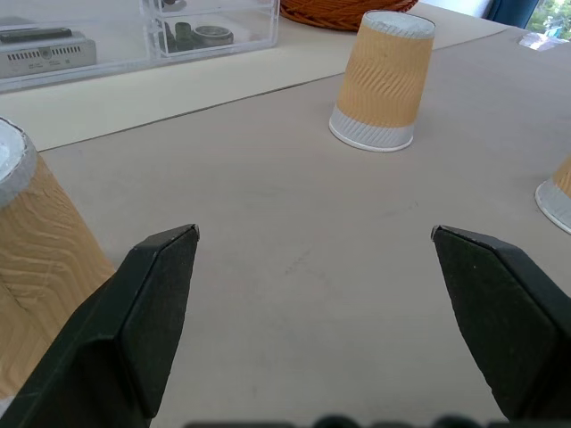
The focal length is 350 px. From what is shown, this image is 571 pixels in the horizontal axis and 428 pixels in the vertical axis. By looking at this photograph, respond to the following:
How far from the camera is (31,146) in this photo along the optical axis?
0.326 ft

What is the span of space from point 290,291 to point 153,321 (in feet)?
0.334

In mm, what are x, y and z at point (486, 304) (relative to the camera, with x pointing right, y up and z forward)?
(44, -20, 77)

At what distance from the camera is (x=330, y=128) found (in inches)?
11.38

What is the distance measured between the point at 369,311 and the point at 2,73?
0.345 metres

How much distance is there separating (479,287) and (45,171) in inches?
4.79

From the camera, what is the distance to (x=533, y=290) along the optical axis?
6.5 centimetres

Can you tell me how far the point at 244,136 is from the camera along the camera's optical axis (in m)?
0.271

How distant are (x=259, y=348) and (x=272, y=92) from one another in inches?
10.21

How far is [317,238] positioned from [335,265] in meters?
0.020

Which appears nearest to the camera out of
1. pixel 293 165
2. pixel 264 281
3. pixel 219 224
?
pixel 264 281

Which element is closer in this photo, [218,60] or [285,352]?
[285,352]

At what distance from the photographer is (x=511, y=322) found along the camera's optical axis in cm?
6.9

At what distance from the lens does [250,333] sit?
0.148m

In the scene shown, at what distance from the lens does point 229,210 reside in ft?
0.673

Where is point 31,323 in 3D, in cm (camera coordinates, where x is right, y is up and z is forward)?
(-7.6, -3.2, 10.4)

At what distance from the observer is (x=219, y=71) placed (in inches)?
14.48

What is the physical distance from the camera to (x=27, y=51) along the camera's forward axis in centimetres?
29.3

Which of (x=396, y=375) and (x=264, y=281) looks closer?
(x=396, y=375)

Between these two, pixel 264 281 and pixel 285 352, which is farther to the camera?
pixel 264 281

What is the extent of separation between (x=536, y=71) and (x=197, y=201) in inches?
19.55

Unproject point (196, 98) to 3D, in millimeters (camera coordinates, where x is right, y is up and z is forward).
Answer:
(-81, 106, 316)

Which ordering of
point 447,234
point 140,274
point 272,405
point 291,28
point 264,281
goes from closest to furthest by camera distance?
point 140,274 → point 447,234 → point 272,405 → point 264,281 → point 291,28
